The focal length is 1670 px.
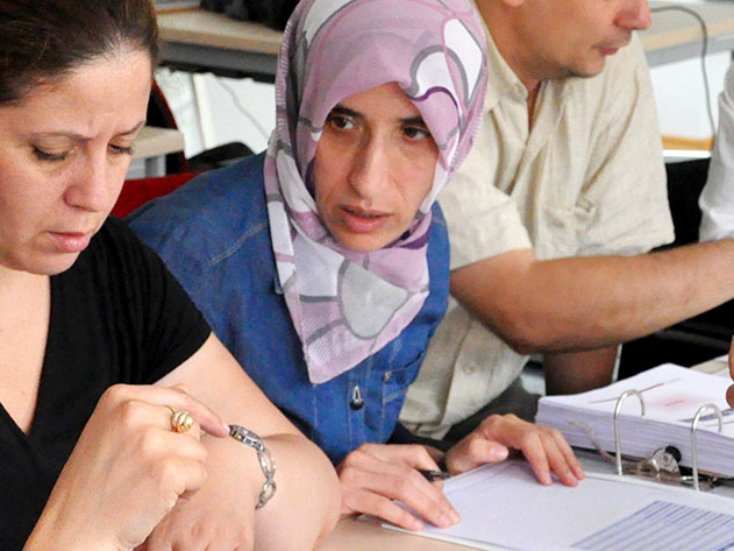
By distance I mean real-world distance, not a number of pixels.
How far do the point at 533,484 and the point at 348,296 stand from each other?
1.18 ft

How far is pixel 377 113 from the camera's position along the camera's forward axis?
2.05m

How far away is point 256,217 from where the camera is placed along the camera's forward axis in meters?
2.09

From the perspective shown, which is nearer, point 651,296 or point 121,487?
point 121,487

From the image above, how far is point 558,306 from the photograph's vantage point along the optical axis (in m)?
2.44

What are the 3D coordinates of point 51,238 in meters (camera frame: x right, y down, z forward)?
(-0.31, -0.04, 1.66)

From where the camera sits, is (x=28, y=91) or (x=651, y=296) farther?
(x=651, y=296)

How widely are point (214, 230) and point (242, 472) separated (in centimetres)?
51

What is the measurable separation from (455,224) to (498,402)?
0.34 m

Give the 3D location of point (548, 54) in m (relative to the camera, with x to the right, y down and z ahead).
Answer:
(0.28, -0.34, 2.60)

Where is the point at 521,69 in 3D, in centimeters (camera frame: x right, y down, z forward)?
(24, -33, 265)

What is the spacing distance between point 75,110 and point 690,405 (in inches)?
33.4

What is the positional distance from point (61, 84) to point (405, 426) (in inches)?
41.5

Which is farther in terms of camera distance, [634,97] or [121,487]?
[634,97]

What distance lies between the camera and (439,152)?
6.86 ft

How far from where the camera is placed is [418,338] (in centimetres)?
228

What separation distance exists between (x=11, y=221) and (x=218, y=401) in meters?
0.34

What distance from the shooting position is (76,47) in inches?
63.7

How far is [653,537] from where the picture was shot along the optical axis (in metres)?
1.71

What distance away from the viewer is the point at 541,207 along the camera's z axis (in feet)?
8.85

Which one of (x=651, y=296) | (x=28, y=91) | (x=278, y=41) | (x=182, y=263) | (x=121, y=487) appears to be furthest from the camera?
(x=278, y=41)

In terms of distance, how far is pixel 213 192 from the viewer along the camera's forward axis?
2106 millimetres

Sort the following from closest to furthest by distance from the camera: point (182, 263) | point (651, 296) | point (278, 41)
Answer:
point (182, 263) → point (651, 296) → point (278, 41)
